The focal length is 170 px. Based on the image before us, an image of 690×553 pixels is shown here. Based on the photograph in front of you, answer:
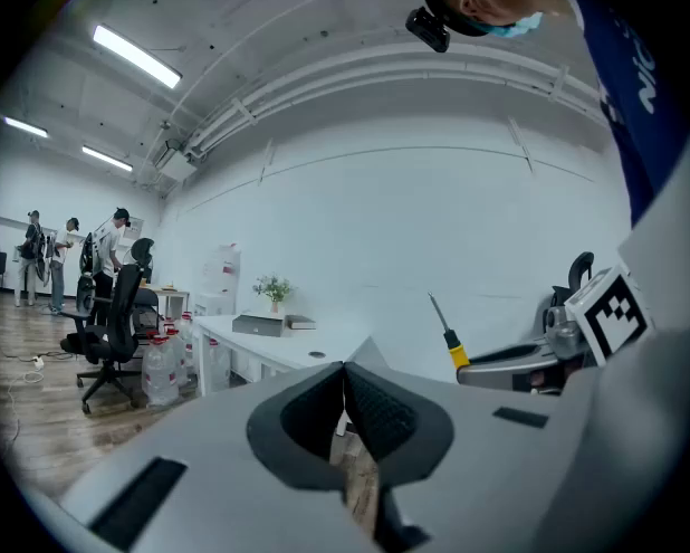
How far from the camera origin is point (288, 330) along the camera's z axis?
0.921m

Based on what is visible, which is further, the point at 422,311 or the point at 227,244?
the point at 227,244

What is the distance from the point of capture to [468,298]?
2.838 ft

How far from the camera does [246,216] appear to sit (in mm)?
1601

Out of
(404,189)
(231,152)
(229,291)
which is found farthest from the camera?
(231,152)

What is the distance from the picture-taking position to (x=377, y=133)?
1.181 meters

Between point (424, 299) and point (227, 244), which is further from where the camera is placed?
point (227, 244)

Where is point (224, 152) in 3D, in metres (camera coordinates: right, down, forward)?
(-2.042, -2.129, 2.129)

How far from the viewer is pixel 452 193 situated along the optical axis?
94.6cm

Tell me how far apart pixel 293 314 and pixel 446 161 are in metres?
1.617

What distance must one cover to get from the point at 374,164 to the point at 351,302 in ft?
3.459

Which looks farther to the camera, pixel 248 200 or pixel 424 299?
pixel 248 200

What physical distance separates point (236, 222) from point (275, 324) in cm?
150.7

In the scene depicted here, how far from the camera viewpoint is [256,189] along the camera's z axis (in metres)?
1.604

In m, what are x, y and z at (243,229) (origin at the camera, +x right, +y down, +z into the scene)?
(-1.061, -0.496, 1.585)

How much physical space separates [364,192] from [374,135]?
60.0 cm

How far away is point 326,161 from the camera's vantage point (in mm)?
1316

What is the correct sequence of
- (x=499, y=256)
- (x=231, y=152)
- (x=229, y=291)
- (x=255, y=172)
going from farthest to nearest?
(x=231, y=152)
(x=255, y=172)
(x=229, y=291)
(x=499, y=256)

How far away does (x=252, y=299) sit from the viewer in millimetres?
1426

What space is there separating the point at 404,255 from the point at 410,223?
8.36 inches

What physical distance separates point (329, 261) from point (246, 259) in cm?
92.2

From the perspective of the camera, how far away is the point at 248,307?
143.7 cm

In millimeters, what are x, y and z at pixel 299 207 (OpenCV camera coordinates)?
(-383, -590, 1348)
